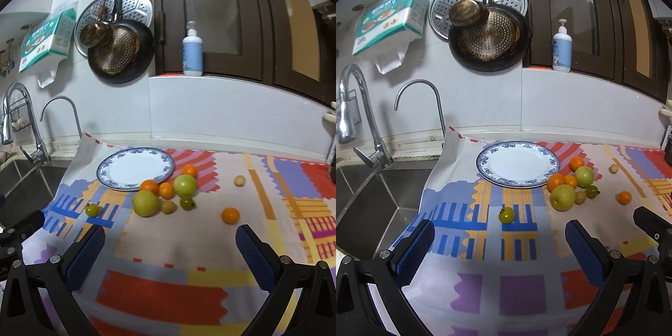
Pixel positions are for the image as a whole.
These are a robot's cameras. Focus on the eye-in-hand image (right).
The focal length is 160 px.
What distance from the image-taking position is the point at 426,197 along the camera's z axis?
354 mm

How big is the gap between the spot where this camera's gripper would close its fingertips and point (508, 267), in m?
0.123

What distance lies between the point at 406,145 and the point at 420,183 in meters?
0.227

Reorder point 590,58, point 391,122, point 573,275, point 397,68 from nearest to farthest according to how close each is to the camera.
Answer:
1. point 573,275
2. point 397,68
3. point 590,58
4. point 391,122

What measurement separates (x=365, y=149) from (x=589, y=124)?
92.7 centimetres

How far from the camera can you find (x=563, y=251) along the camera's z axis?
0.213 metres

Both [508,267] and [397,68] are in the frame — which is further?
[397,68]

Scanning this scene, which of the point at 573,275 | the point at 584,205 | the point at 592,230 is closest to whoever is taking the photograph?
the point at 573,275

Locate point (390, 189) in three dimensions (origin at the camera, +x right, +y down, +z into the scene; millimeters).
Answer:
(-343, 60, 389)

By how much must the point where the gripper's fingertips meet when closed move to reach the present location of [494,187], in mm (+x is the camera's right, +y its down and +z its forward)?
(-16, 3, 215)

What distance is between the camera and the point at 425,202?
1.123ft

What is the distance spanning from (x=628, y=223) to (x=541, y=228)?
195 millimetres

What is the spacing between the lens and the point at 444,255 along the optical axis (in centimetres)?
20.9

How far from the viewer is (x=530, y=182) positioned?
342mm

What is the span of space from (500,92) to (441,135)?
24.1 cm

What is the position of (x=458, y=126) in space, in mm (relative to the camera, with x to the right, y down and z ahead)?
(-150, -138, 503)

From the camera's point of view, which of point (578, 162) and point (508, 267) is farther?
point (578, 162)

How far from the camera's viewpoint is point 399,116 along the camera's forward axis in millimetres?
468

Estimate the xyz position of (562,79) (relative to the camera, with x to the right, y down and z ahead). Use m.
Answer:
(0.177, -0.270, 0.406)

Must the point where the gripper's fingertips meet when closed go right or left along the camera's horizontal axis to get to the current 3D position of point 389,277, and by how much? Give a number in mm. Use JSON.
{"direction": "left", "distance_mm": 46}

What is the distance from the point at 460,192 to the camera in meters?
0.333

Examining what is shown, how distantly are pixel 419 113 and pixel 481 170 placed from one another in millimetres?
320

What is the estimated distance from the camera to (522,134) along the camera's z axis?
0.502 metres

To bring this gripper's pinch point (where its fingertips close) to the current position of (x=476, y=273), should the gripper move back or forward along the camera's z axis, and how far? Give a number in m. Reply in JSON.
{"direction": "forward", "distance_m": 0.059}

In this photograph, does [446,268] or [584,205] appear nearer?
[446,268]

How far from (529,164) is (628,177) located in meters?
0.306

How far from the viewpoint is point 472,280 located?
0.178 meters
